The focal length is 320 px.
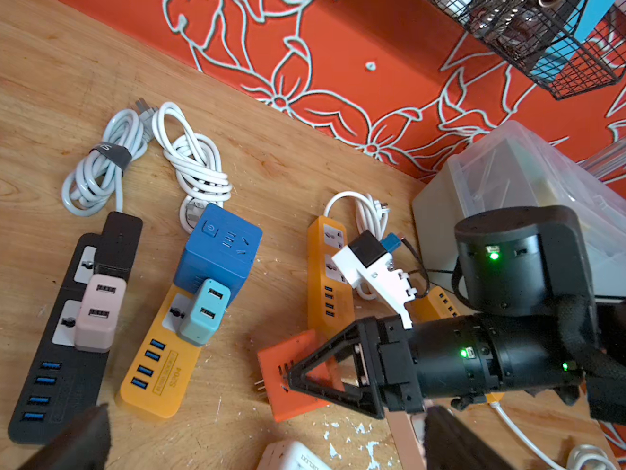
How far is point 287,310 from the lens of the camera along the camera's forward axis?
0.385 m

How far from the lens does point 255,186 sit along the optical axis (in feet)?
1.523

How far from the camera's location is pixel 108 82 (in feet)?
1.335

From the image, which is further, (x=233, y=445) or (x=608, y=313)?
(x=233, y=445)

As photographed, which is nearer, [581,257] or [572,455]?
[581,257]

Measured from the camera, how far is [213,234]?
270mm

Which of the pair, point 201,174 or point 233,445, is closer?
point 233,445

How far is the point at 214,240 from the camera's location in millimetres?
268

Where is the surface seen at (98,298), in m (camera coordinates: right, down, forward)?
(-0.153, 0.042, 0.203)

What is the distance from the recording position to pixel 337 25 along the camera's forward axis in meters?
0.523

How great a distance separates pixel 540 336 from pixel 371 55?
19.02 inches

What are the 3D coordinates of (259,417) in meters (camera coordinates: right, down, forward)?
(-0.053, 0.166, 0.302)

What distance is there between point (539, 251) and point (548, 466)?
1.454ft

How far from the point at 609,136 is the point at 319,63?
2.069 feet

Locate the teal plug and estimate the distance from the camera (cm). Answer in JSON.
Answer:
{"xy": [205, 317], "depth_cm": 24.4}

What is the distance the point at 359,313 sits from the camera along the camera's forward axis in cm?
45.0

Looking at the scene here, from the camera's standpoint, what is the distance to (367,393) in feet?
0.812

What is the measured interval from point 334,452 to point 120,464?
203mm
